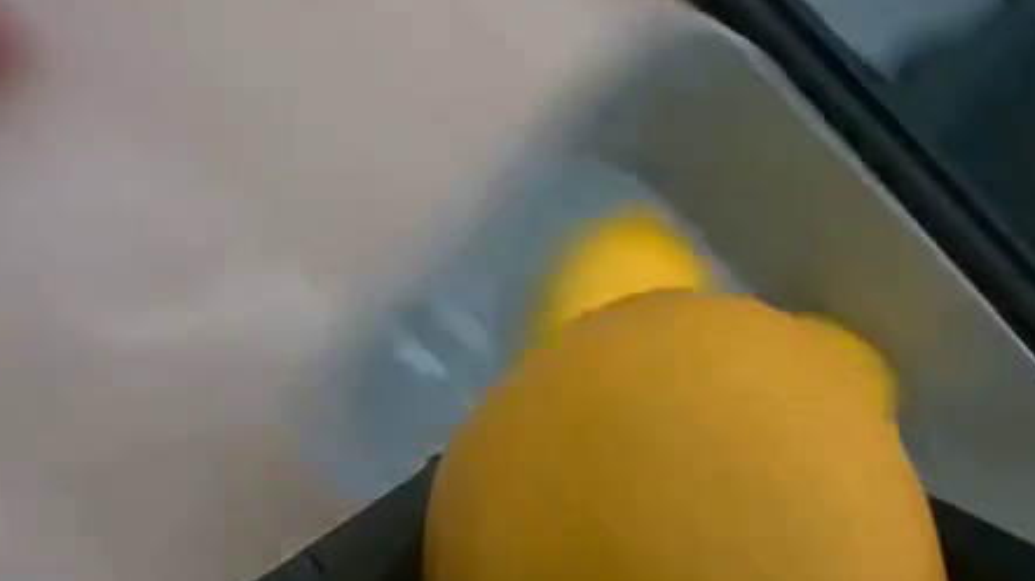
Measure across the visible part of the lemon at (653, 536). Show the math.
Real span ~ 5.1 cm
Edges: (425, 536), (935, 536)
Apparent span = 935 - 425 = 510 px
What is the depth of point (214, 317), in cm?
21.1
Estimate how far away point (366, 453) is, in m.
0.221
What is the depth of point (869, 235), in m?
0.197
